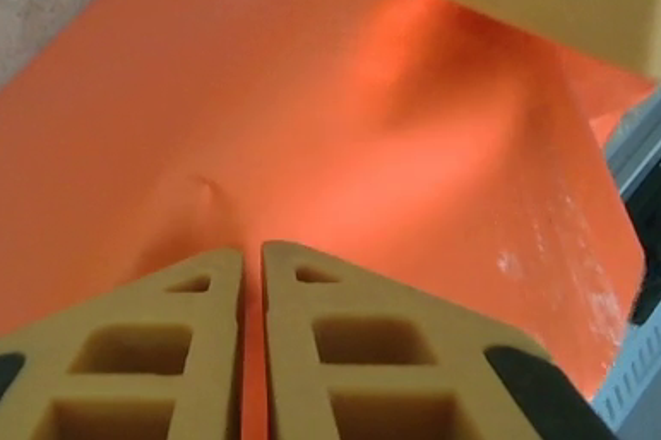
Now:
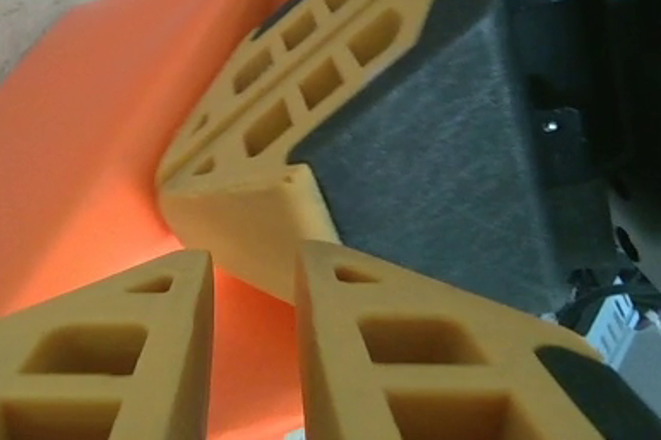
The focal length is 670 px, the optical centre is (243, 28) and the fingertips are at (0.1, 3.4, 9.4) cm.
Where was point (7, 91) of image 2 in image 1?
[110, 3]
